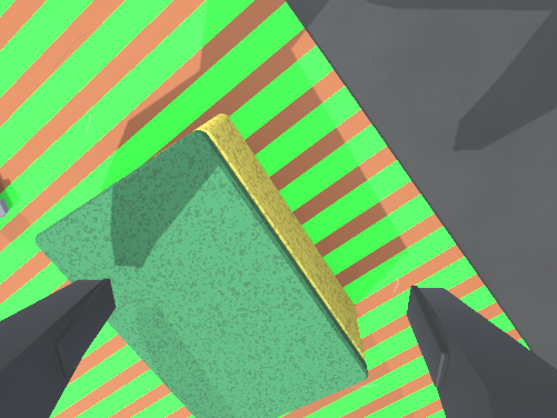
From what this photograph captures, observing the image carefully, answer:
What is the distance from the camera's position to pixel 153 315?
0.420 feet

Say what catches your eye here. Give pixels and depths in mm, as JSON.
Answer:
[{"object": "sponge", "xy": [215, 282], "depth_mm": 122}]

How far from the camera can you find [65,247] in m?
0.120

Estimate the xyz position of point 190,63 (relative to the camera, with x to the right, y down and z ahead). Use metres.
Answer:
(-0.032, -0.053, 0.136)

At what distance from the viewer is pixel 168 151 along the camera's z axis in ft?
0.349

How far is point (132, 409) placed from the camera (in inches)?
7.97

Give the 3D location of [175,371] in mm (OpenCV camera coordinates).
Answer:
(-37, 58, 137)

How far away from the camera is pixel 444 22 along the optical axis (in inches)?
4.97

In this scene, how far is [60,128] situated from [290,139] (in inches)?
3.54

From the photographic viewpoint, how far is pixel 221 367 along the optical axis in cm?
13.5

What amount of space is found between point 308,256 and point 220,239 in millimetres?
39

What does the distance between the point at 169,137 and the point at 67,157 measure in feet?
0.142

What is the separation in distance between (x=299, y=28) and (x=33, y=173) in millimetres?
121

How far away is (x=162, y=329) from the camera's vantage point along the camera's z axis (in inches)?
5.12

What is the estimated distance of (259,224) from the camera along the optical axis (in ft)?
0.371
